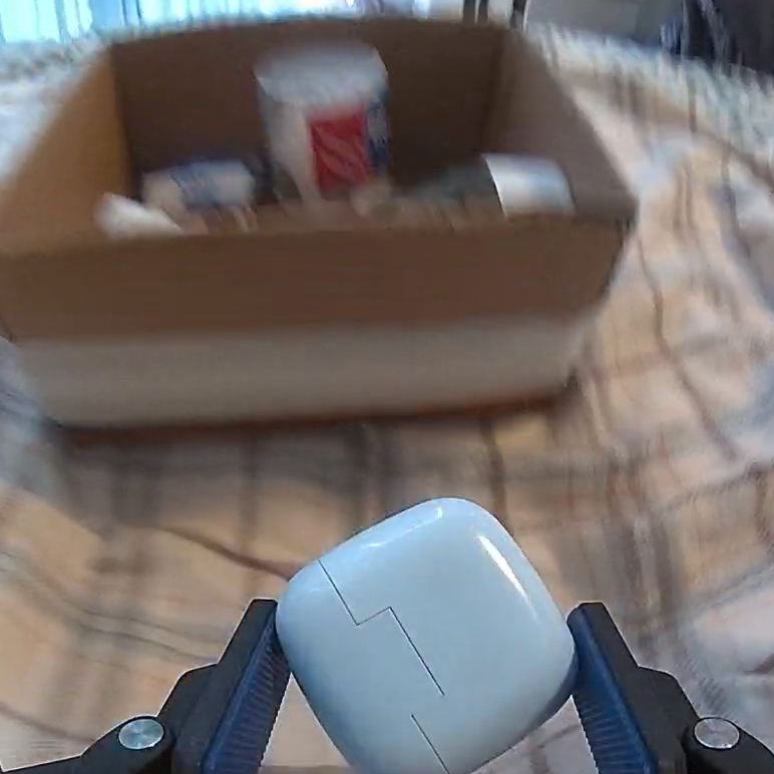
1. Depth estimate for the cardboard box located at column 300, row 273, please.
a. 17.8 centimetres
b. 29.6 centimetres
a
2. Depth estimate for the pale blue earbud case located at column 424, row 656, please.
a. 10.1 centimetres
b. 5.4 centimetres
a
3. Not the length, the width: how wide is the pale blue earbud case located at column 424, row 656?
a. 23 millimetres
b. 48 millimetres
b
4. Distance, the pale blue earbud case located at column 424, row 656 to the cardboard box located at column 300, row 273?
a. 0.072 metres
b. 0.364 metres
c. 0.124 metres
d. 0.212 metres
c
